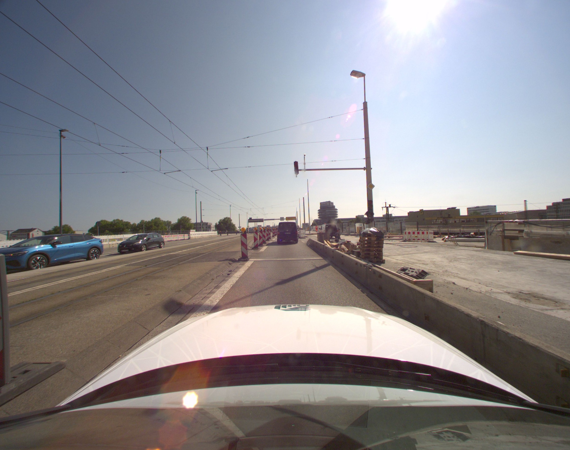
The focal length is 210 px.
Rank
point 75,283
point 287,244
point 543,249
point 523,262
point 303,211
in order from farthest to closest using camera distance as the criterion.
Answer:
point 303,211 → point 287,244 → point 543,249 → point 523,262 → point 75,283

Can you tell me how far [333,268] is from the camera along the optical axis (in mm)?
7601

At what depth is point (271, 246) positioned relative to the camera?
16.3m

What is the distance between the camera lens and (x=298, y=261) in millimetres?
9391

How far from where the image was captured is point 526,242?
1001cm

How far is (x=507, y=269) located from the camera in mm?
6739

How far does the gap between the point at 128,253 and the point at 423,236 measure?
29918 millimetres

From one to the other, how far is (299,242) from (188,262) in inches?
473

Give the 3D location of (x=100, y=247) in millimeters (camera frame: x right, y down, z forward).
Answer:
(-11189, 1424, 12663)

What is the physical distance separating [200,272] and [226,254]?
14.2 feet

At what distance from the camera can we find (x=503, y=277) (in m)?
5.93

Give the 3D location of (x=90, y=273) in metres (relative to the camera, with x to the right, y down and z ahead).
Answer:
(-6.93, 1.71, 7.44)

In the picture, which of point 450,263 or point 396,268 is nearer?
point 396,268

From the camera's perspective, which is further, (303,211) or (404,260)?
(303,211)

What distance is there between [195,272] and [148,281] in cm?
125

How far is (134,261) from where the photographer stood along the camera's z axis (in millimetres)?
10044

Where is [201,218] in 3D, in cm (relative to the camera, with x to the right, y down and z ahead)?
(-2395, -133, 5859)

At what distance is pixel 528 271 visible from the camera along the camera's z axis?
6.39m

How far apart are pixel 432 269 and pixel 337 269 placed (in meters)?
3.35

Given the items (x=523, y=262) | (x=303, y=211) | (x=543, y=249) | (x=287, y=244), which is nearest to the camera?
(x=523, y=262)

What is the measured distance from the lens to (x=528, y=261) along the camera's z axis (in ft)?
24.8

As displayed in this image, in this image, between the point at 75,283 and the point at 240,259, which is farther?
the point at 240,259

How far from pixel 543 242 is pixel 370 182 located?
8351 mm
